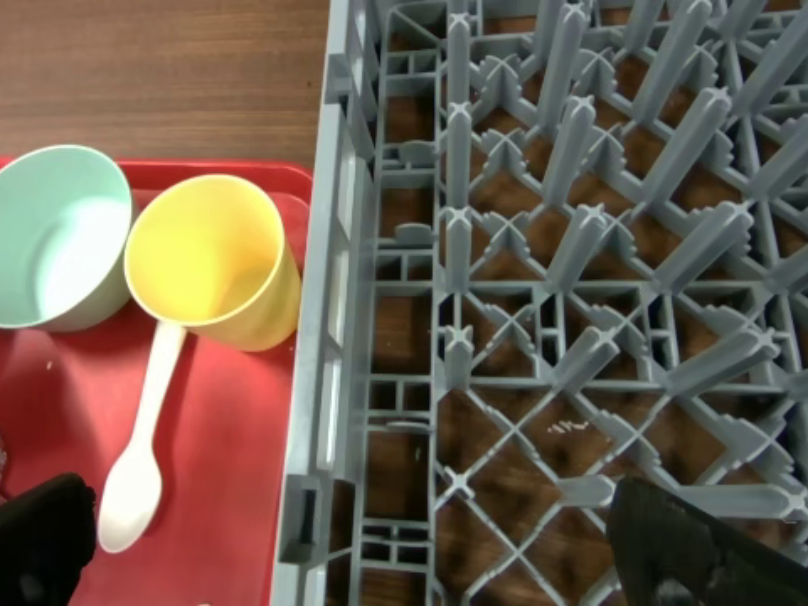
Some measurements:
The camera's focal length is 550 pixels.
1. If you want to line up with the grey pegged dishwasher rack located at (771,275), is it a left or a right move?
It's right for the grey pegged dishwasher rack located at (771,275).
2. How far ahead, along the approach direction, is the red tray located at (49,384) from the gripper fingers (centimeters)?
The red tray located at (49,384): 21.0 cm.
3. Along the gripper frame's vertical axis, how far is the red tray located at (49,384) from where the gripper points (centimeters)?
The up/down offset of the red tray located at (49,384) from the tool axis, in the gripper's frame, is 11.4 cm down.
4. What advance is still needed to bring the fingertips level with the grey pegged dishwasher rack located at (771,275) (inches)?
Something like 6.9 in.
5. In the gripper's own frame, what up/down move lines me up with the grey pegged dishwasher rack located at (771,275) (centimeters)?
The up/down offset of the grey pegged dishwasher rack located at (771,275) from the tool axis, in the gripper frame, is 2.7 cm down.
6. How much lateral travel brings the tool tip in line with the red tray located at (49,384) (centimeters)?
Just about 18.6 cm to the left.
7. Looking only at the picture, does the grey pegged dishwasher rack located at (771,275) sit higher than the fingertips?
Yes.
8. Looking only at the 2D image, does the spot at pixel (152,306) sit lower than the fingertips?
No.
